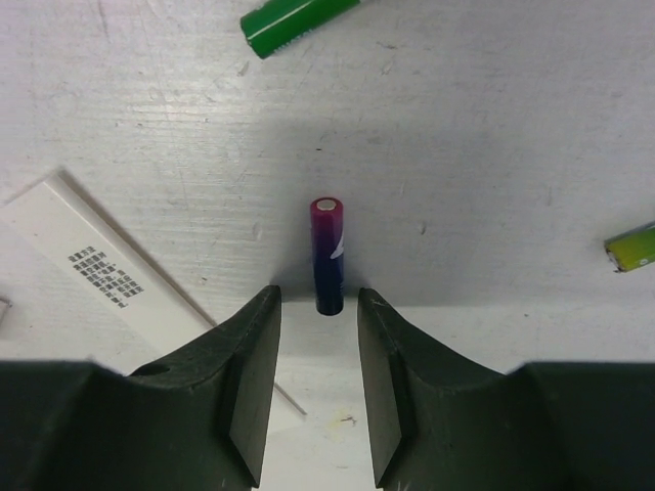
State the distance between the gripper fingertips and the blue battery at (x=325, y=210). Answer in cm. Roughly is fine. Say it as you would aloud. four centimetres
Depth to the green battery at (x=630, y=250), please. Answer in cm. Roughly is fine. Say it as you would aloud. twelve centimetres
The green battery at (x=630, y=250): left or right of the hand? right
